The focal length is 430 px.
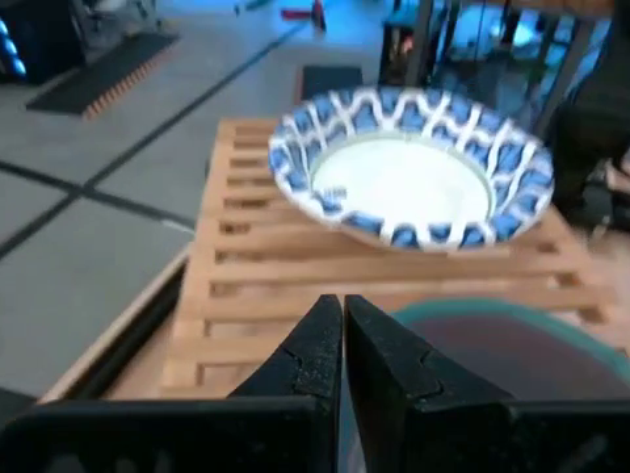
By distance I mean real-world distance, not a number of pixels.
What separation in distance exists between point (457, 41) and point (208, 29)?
2.037 m

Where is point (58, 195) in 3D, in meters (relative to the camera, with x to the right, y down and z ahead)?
(-1.139, -0.183, 1.840)

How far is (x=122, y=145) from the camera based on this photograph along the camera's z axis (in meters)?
2.164

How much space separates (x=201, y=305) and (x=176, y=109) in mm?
2478

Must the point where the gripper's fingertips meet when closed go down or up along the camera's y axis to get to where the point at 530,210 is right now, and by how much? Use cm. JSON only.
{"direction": "up", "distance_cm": 3.5}

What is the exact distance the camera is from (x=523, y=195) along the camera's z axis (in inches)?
10.33

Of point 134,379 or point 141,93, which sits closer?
point 134,379

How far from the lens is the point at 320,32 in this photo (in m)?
3.610

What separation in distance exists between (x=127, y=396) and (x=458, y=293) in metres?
0.284

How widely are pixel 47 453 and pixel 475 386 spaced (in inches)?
2.09

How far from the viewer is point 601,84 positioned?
46.9 cm

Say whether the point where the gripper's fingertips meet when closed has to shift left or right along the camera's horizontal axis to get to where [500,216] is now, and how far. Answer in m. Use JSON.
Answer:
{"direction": "right", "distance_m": 0.097}

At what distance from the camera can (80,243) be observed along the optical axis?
1619 millimetres

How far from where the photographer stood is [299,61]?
3.087 meters

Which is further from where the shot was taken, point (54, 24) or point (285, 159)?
point (54, 24)

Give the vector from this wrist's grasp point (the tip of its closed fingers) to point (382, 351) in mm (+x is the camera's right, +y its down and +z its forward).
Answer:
(5, 0, -36)

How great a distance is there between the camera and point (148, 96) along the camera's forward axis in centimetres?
259.1

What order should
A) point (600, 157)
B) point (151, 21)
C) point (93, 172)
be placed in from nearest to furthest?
point (600, 157) → point (93, 172) → point (151, 21)

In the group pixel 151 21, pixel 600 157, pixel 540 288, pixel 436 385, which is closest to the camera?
pixel 436 385

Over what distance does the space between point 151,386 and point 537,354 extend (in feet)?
1.036

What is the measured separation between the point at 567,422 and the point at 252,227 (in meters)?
0.268

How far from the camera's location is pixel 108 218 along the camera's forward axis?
173.8 centimetres

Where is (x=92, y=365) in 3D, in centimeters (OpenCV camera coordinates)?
(-19.4, 11.2, 36.1)

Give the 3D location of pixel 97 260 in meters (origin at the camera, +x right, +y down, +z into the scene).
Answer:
(-0.813, 0.091, 1.557)

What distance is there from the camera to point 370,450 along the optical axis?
80 millimetres

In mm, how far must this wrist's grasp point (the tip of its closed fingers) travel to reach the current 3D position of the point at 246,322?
138

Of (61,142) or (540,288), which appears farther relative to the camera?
(61,142)
